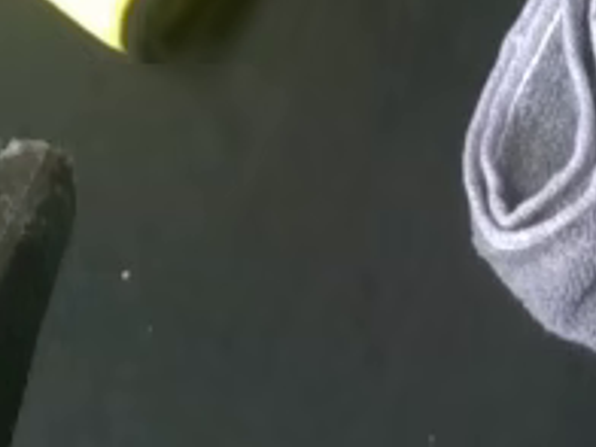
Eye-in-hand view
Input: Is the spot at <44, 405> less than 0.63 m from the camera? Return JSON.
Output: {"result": true}
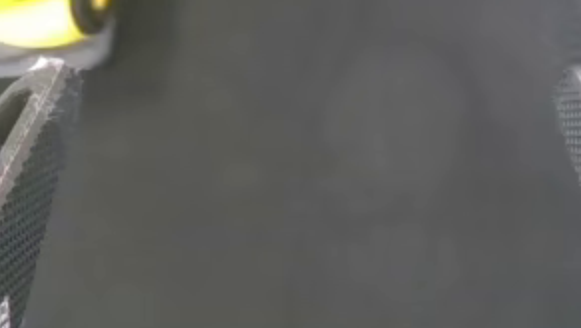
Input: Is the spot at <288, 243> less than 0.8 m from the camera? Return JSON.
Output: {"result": true}
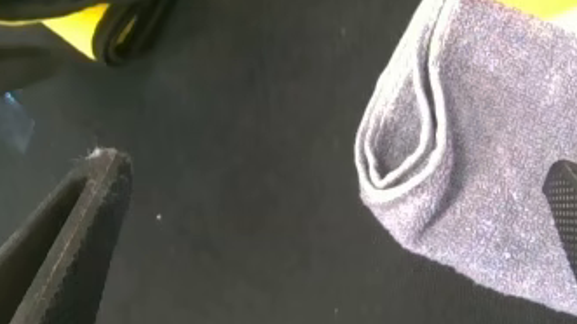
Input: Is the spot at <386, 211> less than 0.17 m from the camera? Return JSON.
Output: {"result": false}
